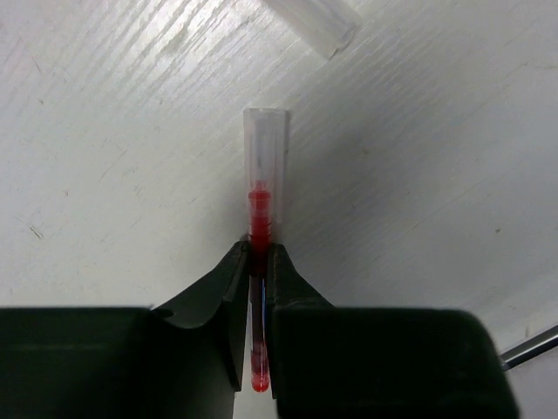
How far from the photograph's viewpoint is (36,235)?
0.149 m

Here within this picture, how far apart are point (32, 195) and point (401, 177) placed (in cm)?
15.1

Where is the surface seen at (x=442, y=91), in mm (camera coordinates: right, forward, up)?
(61, 122, 44)

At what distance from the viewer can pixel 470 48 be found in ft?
0.379

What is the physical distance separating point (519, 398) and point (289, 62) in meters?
0.209

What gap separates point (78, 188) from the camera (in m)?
0.140

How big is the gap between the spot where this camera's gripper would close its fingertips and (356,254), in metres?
0.042

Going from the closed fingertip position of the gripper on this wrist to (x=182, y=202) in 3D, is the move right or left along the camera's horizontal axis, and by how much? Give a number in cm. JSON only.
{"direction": "left", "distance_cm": 3.2}

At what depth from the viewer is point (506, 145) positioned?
129 millimetres

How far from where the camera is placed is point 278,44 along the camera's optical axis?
116 mm

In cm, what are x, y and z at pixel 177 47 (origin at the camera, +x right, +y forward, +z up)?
(-3.3, 11.7, 5.7)

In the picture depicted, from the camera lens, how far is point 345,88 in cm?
12.2

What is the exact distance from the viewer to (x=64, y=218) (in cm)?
14.6

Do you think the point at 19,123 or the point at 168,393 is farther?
the point at 19,123

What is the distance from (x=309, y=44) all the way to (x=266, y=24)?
0.052 feet

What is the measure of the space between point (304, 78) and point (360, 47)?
2.1 centimetres

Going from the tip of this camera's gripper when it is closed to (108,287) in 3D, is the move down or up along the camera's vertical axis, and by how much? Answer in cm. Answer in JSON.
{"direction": "down", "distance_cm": 1.9}

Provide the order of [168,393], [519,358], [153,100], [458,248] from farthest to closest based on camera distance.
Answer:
1. [519,358]
2. [458,248]
3. [153,100]
4. [168,393]

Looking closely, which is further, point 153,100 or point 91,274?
point 91,274

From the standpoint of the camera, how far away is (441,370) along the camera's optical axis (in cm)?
3.0

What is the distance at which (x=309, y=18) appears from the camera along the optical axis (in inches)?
4.44

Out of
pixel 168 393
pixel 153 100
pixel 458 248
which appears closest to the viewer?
pixel 168 393

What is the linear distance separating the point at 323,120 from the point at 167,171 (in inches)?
2.51

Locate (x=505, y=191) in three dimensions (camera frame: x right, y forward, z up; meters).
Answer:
(0.094, 0.137, 0.009)

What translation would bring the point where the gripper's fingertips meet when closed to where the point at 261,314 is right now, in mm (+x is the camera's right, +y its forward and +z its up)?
(0, 10, -31)

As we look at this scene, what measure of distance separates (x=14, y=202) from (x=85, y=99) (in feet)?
0.188
